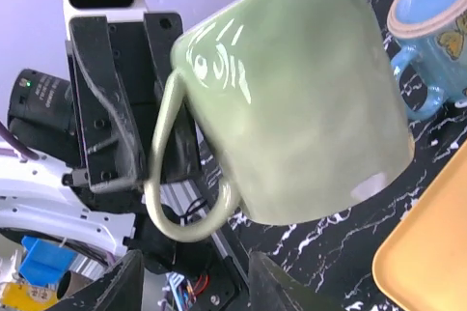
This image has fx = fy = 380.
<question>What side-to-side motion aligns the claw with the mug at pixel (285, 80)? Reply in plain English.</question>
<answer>It comes to 3.1 cm to the right.</answer>
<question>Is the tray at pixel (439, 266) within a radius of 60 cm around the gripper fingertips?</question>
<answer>Yes.</answer>
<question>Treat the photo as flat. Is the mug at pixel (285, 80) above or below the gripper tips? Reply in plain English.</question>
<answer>In the photo, the mug at pixel (285, 80) is above the gripper tips.</answer>
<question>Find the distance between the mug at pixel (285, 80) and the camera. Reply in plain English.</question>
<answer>The mug at pixel (285, 80) sits about 12.8 cm away.</answer>
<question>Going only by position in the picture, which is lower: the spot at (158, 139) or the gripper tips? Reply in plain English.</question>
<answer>The gripper tips are lower in the picture.</answer>
